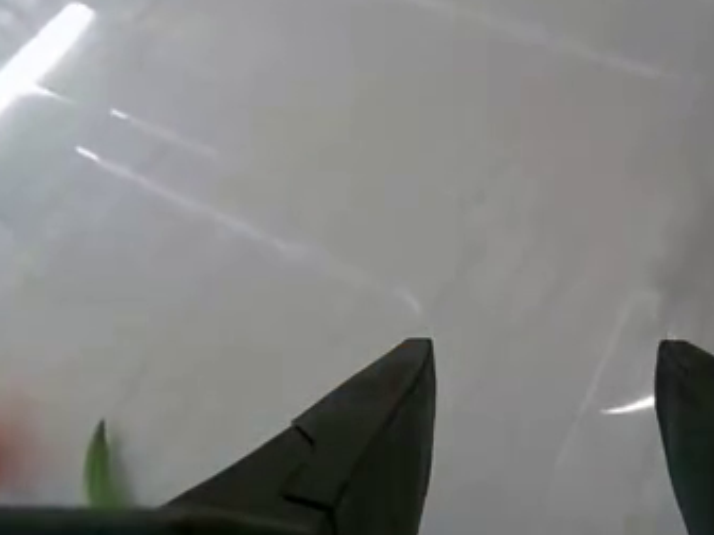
straight-line distance the surface at (x=347, y=52) to the surface at (x=598, y=302) - 143 mm
the surface at (x=443, y=92)/the surface at (x=460, y=489) farther from lens - the surface at (x=443, y=92)
the surface at (x=370, y=478) depth from viewpoint - 69 mm
distance camera to the surface at (x=598, y=302) - 206 mm
the surface at (x=330, y=472) or the surface at (x=406, y=289) farther away - the surface at (x=406, y=289)
the surface at (x=347, y=52) depth from viewpoint - 277 mm
the surface at (x=460, y=489) ↔ the surface at (x=330, y=472) distance - 136 mm
